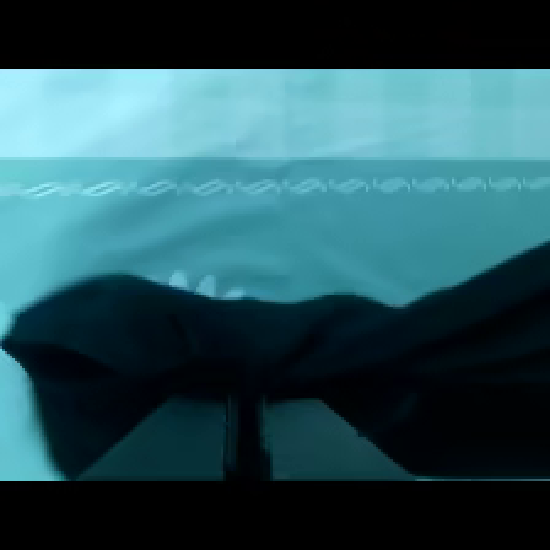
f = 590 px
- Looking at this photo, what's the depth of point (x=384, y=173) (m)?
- I'd say 0.434 m.
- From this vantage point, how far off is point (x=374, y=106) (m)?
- Its depth is about 0.430 m.
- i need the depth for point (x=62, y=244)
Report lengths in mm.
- I'd say 356 mm.
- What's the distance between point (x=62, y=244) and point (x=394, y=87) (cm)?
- It comes to 26.2 cm.
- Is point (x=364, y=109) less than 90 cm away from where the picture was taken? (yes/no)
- Yes.
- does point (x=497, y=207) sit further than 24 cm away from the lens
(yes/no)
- Yes.
